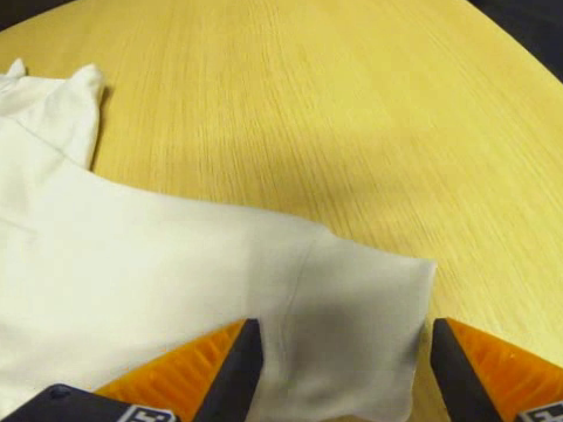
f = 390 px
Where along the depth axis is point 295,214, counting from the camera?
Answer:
About 19.6 cm
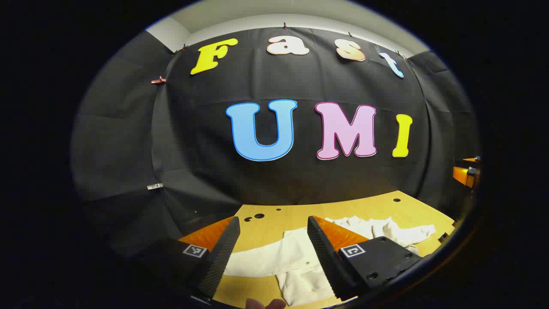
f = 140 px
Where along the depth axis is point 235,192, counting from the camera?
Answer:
About 74.6 cm
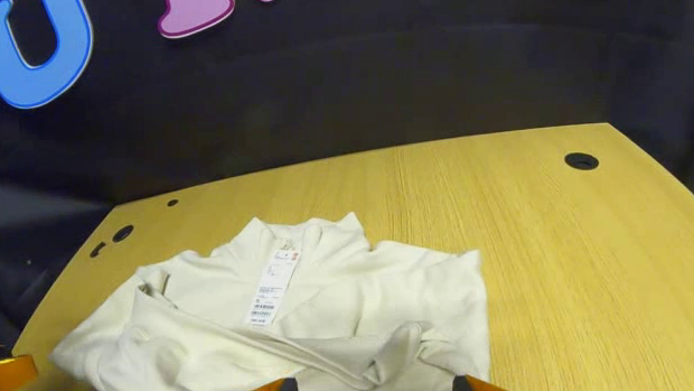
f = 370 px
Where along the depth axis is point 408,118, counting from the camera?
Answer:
About 60.1 cm
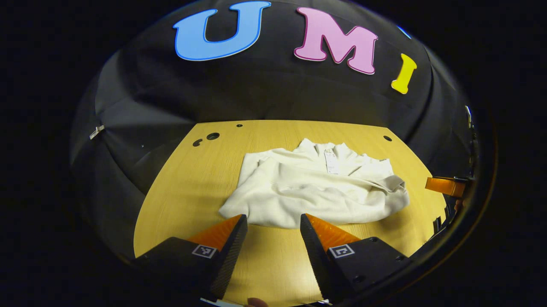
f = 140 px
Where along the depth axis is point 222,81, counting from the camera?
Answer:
About 41.9 cm
